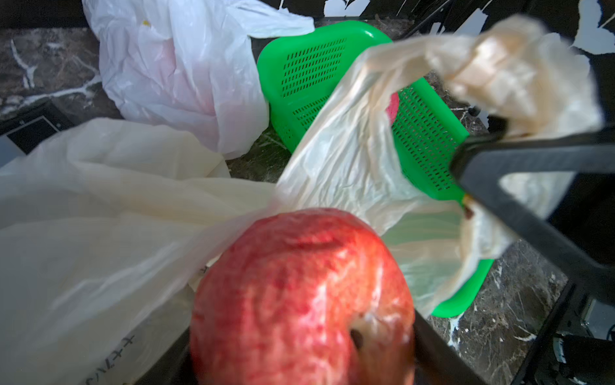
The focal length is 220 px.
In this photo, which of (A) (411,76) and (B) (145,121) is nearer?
(A) (411,76)

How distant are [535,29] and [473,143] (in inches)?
1.37

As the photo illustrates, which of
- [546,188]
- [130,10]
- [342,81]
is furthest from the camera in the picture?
[130,10]

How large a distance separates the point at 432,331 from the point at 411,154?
1.293 ft

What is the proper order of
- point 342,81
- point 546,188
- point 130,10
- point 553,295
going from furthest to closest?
point 553,295 → point 130,10 → point 342,81 → point 546,188

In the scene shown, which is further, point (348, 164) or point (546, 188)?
point (348, 164)

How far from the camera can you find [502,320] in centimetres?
39.0

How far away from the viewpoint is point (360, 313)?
68 mm

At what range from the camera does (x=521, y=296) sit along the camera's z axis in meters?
0.424

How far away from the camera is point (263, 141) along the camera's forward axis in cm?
33.6

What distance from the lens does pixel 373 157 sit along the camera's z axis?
0.121 meters

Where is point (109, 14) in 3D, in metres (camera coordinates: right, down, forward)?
(-0.201, -0.168, 0.212)

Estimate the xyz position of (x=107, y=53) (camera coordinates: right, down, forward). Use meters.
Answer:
(-0.213, -0.138, 0.224)

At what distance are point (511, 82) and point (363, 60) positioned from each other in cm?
5.8

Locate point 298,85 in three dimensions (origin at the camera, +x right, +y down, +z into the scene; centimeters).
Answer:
(-1.6, -16.5, 35.6)

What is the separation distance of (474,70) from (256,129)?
22.6 cm

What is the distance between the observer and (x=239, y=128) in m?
0.248

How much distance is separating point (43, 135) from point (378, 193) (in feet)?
1.075

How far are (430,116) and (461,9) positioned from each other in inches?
18.00

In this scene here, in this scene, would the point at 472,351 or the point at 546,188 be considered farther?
the point at 472,351

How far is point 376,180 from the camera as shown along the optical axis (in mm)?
126

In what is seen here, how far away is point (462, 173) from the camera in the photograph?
0.086 metres

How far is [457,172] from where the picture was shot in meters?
0.089
